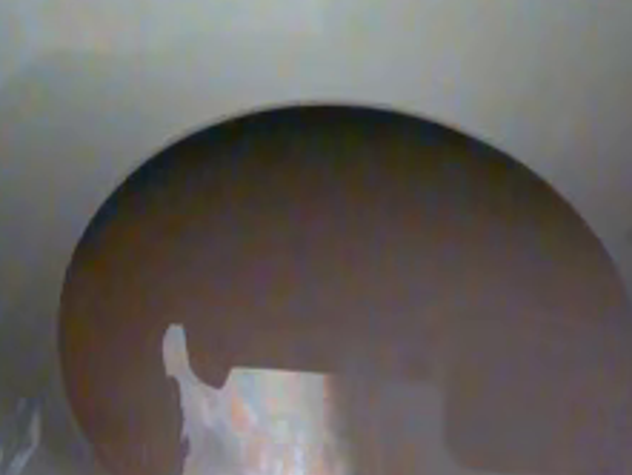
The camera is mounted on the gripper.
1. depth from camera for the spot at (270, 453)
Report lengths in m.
Somewhere near 0.087 m.
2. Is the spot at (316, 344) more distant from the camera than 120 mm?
No
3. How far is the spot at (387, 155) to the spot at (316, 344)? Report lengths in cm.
approx 1.9 cm
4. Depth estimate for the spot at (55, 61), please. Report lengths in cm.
That's 7.4 cm.
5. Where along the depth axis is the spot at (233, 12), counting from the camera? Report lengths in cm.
Looks like 7.0 cm.
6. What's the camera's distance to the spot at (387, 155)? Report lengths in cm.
Maybe 7.3 cm.
